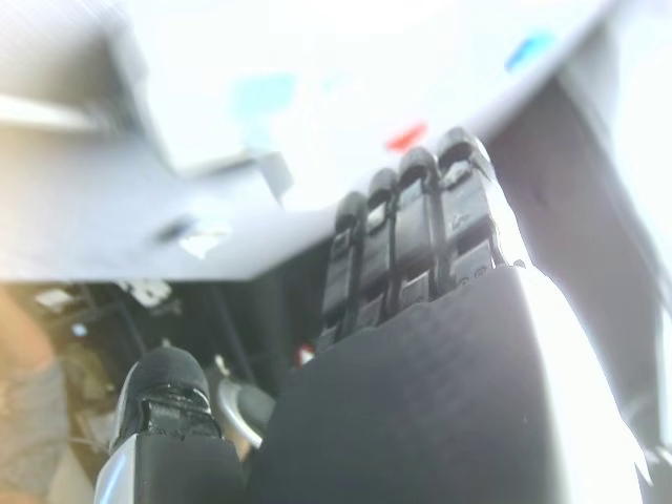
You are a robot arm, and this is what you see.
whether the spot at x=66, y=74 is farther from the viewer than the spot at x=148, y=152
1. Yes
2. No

2.

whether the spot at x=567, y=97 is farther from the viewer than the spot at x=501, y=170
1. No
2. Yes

1.

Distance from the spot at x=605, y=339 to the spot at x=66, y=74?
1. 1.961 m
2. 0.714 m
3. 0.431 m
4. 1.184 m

2.

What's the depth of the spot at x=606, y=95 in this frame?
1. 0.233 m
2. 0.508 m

2.

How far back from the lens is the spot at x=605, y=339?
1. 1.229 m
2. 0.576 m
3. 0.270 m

2.

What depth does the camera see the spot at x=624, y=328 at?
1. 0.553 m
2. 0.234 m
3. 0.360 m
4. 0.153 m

1.

